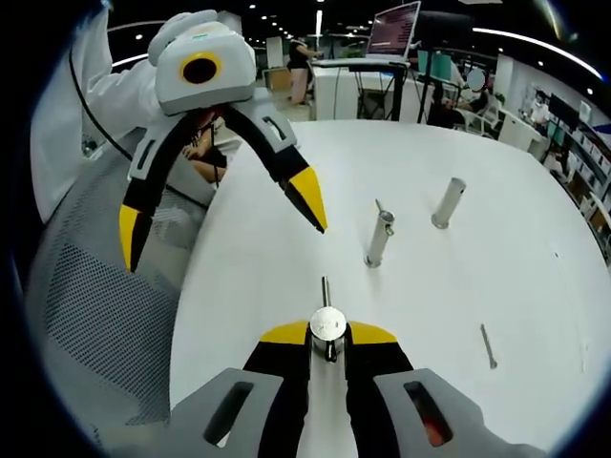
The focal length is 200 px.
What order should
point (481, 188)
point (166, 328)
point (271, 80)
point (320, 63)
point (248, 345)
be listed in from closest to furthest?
point (248, 345) < point (166, 328) < point (481, 188) < point (320, 63) < point (271, 80)

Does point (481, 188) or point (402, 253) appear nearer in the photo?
point (402, 253)

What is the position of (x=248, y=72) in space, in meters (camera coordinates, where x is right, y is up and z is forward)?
(-0.047, 0.110, 0.099)

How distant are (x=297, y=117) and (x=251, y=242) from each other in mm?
3003

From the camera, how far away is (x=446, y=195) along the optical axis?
0.638ft

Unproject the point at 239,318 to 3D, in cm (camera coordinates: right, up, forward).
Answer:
(-7.0, -7.5, 16.1)

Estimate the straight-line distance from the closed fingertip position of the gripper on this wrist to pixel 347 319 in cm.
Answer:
4.1

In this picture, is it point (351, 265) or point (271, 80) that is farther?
point (271, 80)

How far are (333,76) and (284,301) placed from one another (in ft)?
6.373

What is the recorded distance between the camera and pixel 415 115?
1.560 meters

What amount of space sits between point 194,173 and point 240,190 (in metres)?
0.080

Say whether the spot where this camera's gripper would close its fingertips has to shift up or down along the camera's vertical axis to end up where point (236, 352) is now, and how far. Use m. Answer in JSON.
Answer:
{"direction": "down", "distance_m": 0.038}

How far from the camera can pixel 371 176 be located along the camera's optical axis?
0.289 meters

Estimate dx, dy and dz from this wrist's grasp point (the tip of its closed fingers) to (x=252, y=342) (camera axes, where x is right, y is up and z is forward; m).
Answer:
(-0.058, -0.029, 0.022)

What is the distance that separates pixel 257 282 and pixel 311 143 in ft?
0.973

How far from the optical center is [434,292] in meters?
0.167

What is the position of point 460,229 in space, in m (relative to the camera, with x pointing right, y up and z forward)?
(0.186, 0.006, 0.216)

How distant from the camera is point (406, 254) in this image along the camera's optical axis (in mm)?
199

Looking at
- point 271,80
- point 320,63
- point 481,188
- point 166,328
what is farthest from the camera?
point 271,80

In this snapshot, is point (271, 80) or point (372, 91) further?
point (271, 80)

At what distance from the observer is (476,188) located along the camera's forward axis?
27.5 centimetres

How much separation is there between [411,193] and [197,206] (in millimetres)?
315

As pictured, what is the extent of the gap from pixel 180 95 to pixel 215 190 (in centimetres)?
21.5

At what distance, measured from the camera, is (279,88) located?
13.330 feet

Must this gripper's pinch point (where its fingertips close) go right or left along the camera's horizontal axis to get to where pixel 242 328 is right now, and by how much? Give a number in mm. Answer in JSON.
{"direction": "left", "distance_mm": 69}

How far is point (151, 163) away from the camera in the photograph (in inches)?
4.10

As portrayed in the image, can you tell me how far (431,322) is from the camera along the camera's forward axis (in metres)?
0.149
